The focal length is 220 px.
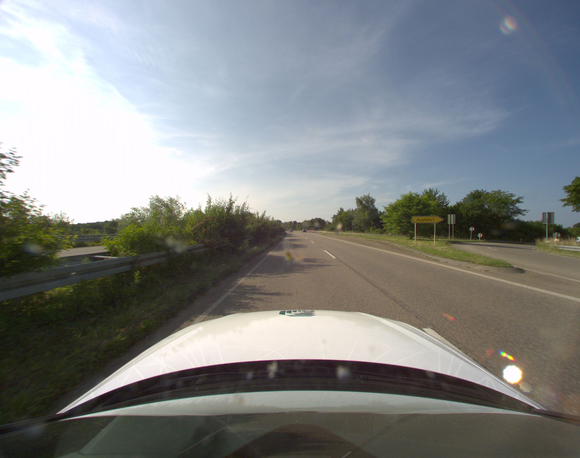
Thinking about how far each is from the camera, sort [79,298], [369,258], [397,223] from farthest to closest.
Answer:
1. [397,223]
2. [369,258]
3. [79,298]

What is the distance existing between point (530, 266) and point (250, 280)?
33.9 ft

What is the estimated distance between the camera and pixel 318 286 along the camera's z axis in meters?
5.61

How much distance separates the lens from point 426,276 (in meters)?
6.61

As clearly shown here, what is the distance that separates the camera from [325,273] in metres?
7.28

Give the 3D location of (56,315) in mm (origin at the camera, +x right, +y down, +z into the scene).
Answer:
(-3292, 1201, 3014)

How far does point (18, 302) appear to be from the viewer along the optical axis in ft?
9.34

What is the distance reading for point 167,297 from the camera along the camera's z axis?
4.30m

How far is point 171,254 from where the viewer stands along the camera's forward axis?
19.8 ft

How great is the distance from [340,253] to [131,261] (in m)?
10.3

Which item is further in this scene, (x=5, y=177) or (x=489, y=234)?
(x=489, y=234)

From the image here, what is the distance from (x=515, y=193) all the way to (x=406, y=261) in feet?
197

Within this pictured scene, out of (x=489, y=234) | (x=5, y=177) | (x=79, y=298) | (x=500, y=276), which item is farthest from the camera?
(x=489, y=234)

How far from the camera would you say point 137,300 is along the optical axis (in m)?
3.97

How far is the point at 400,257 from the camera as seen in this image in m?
10.6

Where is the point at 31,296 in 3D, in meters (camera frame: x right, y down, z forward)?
(-3.53, 0.92, 2.92)

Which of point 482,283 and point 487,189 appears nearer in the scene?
point 482,283

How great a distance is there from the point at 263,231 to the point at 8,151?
16.6m

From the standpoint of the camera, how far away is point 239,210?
11.6 metres

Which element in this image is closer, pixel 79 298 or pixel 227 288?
pixel 79 298

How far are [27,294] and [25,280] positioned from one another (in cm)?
18

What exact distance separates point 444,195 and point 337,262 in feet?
170

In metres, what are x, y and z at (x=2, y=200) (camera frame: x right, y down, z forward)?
(-3.33, -0.31, 2.48)
